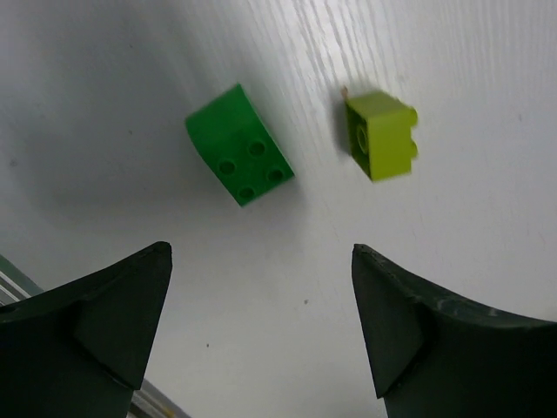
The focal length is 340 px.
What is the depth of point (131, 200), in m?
0.182
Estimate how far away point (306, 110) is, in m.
0.168
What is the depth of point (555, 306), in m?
0.279
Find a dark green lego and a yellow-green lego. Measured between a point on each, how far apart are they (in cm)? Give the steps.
Dark green lego: at (240, 144), depth: about 15.3 cm
Yellow-green lego: at (381, 136), depth: about 14.6 cm
Offset across the image: about 6.1 cm
Depth offset = 15.3 - 14.6 = 0.7 cm
Straight-line distance = sqrt(offset across the image^2 + depth offset^2) = sqrt(6.1^2 + 0.7^2) = 6.1 cm
